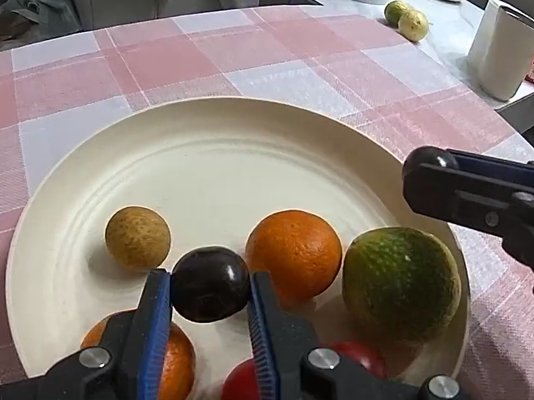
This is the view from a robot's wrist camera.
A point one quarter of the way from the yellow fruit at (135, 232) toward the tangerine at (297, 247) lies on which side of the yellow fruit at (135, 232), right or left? Right.
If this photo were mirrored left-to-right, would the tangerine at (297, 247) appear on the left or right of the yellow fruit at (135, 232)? Left.
